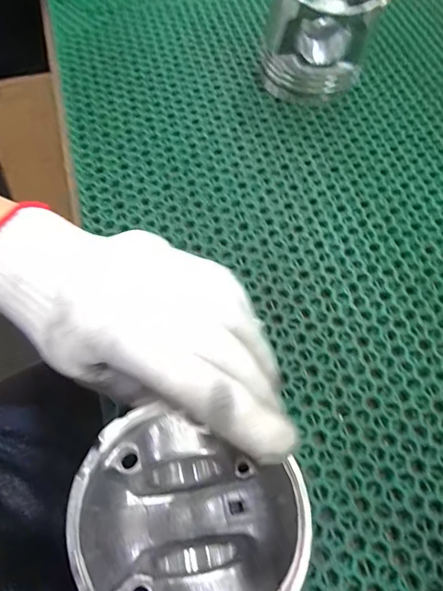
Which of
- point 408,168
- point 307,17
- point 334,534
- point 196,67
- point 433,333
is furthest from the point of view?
point 196,67

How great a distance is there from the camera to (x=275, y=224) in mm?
343

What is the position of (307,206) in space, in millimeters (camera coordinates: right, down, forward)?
(69, -73, 355)

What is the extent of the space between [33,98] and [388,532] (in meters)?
0.721

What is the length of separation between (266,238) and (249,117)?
137 millimetres

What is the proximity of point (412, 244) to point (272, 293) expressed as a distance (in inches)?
4.74

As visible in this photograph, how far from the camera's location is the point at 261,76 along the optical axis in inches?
16.76

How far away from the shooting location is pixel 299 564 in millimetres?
161

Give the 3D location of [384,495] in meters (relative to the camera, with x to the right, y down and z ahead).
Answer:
(0.096, 0.118, 0.256)

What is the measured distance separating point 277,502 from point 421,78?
0.427 meters

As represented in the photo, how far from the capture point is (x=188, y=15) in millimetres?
466

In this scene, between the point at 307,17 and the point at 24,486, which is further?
the point at 24,486

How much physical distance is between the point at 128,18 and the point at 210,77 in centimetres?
12.7

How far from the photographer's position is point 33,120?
67.1 centimetres

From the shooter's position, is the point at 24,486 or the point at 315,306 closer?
the point at 315,306

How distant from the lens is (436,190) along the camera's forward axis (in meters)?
0.371

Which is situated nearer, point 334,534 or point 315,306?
point 334,534

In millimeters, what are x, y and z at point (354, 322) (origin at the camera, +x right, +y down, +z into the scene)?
(93, 19, 307)

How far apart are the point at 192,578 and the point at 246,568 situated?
0.023 meters

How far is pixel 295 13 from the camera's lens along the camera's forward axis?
1.151 ft

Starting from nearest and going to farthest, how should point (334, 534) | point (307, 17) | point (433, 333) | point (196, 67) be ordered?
point (334, 534)
point (433, 333)
point (307, 17)
point (196, 67)

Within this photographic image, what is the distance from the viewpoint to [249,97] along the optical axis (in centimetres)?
41.3

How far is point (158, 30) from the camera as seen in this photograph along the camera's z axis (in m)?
0.454
